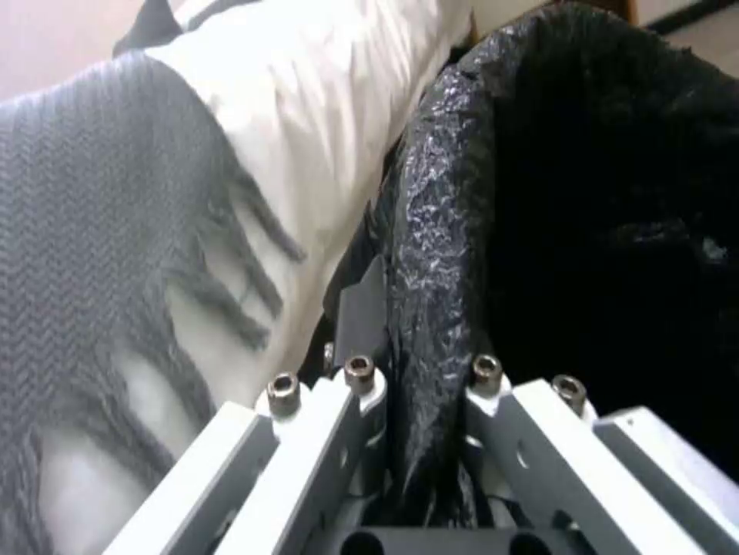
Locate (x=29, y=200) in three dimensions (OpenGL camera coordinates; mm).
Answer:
(-213, 38, -233)

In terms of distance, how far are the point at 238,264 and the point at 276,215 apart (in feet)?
0.205

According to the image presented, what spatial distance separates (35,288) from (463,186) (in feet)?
0.831

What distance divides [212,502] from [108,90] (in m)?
0.322

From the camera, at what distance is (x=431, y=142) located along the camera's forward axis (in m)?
0.116

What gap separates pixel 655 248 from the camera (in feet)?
0.587

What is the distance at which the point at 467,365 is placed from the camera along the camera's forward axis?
9.7 centimetres

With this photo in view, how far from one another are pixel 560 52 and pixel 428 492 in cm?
12.7

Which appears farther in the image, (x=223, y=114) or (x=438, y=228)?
(x=223, y=114)

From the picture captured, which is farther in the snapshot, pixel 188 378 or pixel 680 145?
pixel 188 378

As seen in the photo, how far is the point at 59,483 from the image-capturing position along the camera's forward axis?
20.7 cm

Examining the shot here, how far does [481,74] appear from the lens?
0.412ft

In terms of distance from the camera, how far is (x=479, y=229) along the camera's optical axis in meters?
0.110

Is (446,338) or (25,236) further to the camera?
(25,236)

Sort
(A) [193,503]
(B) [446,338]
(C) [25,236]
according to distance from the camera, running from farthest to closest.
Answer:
(C) [25,236] → (B) [446,338] → (A) [193,503]

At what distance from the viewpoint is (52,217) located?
0.239 m

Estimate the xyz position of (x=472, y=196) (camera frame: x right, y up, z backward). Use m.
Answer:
(0.030, 0.019, -0.111)

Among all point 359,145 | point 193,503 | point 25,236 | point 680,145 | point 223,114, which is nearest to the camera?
point 193,503

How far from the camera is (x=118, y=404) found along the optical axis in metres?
0.233

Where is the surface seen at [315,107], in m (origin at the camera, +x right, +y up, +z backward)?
(-0.067, 0.158, -0.456)

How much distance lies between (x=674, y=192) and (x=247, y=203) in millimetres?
315

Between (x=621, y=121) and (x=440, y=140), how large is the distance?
0.314 ft

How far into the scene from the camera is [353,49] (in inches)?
21.45
